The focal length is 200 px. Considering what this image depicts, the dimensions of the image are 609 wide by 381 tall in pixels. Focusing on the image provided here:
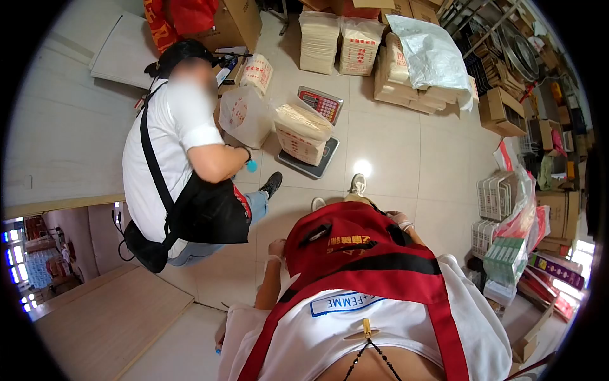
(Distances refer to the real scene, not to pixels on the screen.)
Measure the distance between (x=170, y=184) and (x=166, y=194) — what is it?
1.52 inches

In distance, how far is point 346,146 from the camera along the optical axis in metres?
1.33

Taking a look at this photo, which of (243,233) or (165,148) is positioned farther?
(243,233)

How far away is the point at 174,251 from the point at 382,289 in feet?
1.78

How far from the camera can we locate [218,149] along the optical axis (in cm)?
43.2

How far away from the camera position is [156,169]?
1.326ft

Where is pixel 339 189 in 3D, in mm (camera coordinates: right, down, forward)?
(249, -24, 1347)

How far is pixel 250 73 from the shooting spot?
44.78 inches

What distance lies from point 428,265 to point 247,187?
4.301ft

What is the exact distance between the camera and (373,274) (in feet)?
0.66

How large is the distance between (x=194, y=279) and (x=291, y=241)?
1475 mm

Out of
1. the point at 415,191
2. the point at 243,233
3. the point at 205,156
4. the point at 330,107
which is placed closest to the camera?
the point at 205,156

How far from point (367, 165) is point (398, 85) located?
60.8 centimetres

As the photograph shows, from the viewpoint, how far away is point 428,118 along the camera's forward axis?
1.32m

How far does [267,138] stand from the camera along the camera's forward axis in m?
1.38

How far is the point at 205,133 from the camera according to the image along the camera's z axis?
422mm

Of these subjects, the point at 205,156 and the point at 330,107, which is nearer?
the point at 205,156

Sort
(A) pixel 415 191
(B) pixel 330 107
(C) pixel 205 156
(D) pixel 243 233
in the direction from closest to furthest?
1. (C) pixel 205 156
2. (D) pixel 243 233
3. (B) pixel 330 107
4. (A) pixel 415 191

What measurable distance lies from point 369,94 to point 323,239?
1.30 meters

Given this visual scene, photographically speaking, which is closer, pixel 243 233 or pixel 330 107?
pixel 243 233

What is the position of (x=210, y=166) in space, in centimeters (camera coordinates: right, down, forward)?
(-21.4, -6.1, 41.3)

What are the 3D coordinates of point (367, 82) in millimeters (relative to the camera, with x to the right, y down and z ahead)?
(508, -876, 1311)

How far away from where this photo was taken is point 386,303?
17.1cm
